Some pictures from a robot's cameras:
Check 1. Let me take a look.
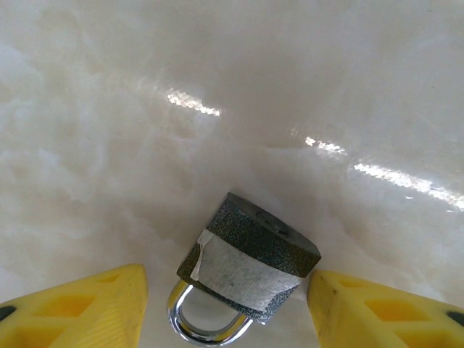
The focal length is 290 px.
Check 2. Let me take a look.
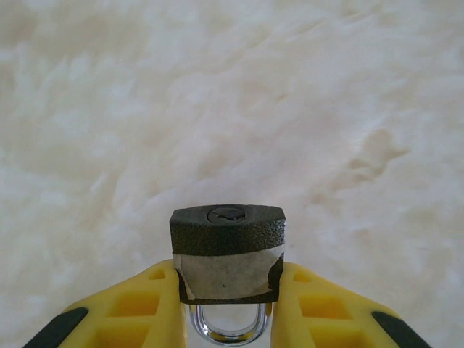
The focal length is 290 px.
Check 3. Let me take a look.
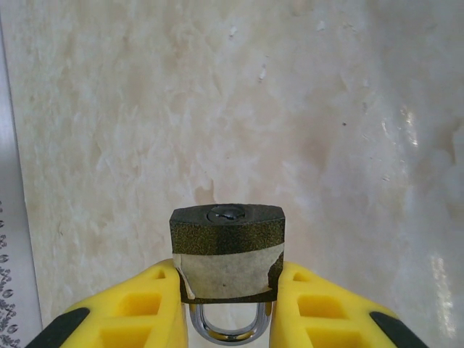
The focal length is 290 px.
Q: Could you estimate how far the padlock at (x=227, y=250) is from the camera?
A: around 7.6 cm
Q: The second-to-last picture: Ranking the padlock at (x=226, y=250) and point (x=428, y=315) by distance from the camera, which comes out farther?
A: point (x=428, y=315)
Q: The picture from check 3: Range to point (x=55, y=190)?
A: around 45.1 cm
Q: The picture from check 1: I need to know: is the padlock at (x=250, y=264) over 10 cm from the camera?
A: no
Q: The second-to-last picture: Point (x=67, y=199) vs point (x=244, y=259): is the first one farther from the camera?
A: yes
